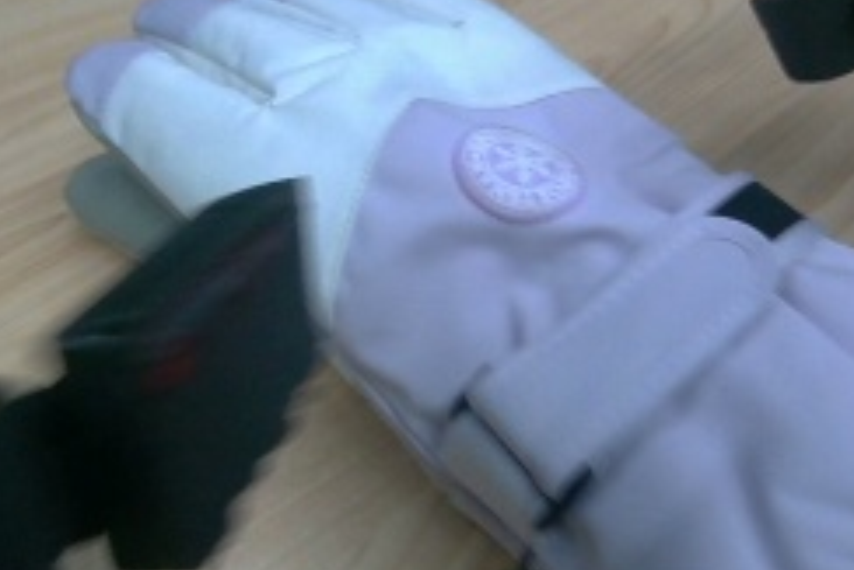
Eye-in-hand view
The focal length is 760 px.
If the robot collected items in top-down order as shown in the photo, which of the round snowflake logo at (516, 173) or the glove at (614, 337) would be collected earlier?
the round snowflake logo
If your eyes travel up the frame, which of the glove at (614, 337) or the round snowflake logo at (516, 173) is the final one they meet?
the round snowflake logo
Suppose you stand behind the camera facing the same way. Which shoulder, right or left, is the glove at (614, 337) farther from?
left
